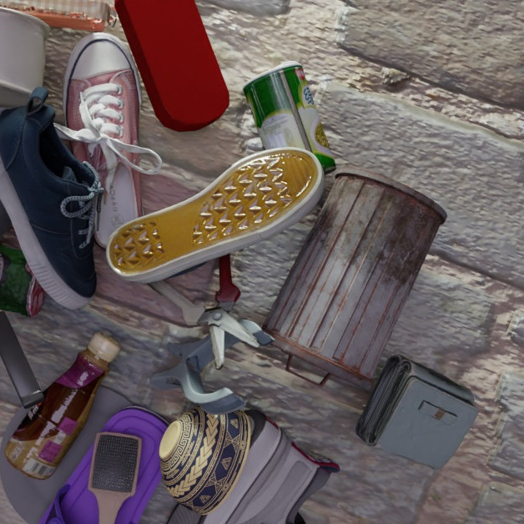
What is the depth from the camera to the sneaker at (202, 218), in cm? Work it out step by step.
Edge pixels: (117, 274), (319, 163)
Actual size across the line of sight ≈ 23.8 cm
Apparent size = √((319 - 117)² + (274 - 163)²) = 230 px
Focal length ≈ 770 px
Depth = focal length × actual size / apparent size = 770 × 23.8 / 230 = 79.7 cm
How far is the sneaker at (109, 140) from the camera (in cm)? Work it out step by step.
Edge pixels: (82, 38), (131, 221)
Actual size across the line of sight ≈ 20.1 cm
Apparent size = √((131 - 82)² + (221 - 38)²) = 189 px
Depth = focal length × actual size / apparent size = 770 × 20.1 / 189 = 81.9 cm
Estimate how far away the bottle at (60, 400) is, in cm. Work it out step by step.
Edge pixels: (110, 336), (20, 472)
Actual size across the line of sight ≈ 17.4 cm
Apparent size = √((110 - 20)² + (472 - 336)²) = 163 px
Depth = focal length × actual size / apparent size = 770 × 17.4 / 163 = 82.2 cm
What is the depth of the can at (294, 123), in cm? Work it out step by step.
Edge pixels: (286, 61), (325, 172)
Actual size across the line of sight ≈ 12.6 cm
Apparent size = √((325 - 286)² + (172 - 61)²) = 118 px
Depth = focal length × actual size / apparent size = 770 × 12.6 / 118 = 82.2 cm
